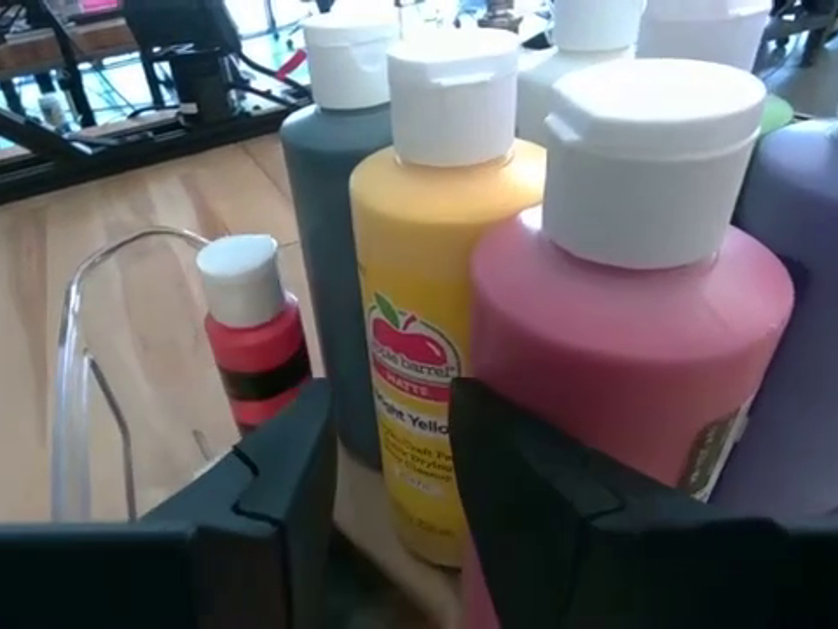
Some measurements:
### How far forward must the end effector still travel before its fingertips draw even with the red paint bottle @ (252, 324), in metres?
0.074 metres.

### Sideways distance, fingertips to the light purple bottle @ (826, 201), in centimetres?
7.9 centimetres to the right.

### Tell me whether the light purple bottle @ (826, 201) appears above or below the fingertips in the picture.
Above.

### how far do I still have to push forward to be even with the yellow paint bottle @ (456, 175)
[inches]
0.8 inches.

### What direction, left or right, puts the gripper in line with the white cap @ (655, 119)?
Right.

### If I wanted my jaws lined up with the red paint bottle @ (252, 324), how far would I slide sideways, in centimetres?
4.3 centimetres to the left.

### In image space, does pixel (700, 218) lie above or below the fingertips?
Above.

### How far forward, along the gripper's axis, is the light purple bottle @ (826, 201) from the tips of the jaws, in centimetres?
1.1 centimetres.

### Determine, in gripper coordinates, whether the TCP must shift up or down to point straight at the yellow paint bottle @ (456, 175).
Up.

